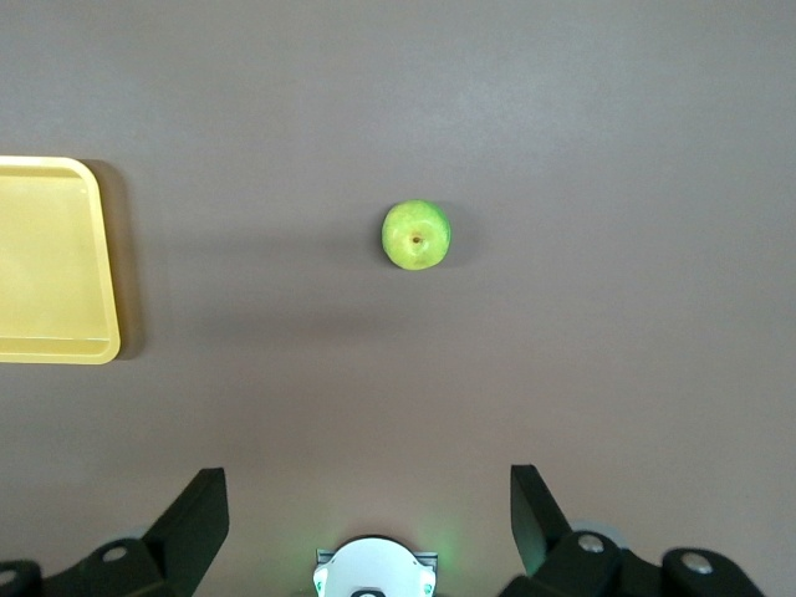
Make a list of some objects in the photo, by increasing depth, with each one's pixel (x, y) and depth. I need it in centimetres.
1. green apple: [416, 233], 53.8 cm
2. yellow tray: [57, 302], 63.8 cm

